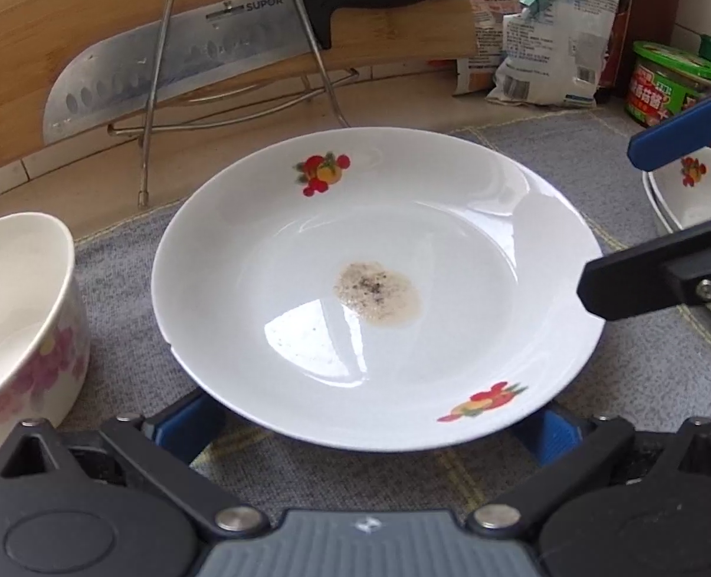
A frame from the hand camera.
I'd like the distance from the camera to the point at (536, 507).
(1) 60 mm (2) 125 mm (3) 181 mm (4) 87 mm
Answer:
1
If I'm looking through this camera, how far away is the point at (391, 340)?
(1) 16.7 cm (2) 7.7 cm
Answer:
1
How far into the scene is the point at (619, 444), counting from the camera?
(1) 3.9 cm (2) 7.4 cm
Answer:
2
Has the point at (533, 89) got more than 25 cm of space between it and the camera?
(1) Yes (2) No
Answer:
1
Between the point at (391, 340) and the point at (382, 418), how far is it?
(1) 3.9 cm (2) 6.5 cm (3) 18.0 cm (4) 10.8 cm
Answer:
1
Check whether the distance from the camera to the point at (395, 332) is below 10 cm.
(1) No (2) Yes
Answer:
1
